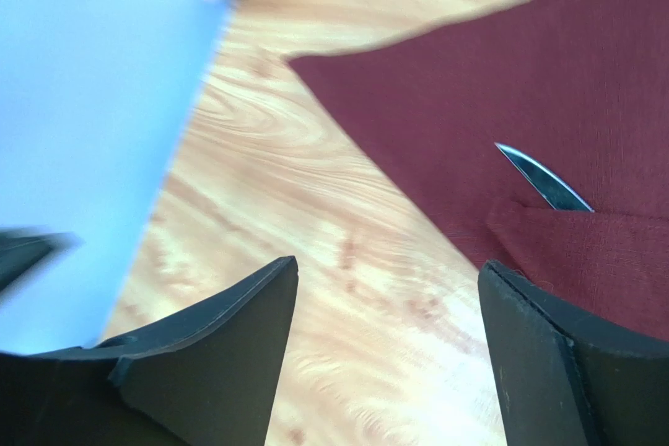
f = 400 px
> Tell me the sideways distance I'd have to cover to line up with the dark red napkin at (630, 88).
6 inches to the right
> tool tip to the knife at (555, 191), distance please
about 7 inches
> 10 inches forward along the gripper axis — would that still leave it short of the dark red napkin? Answer yes or no.
no
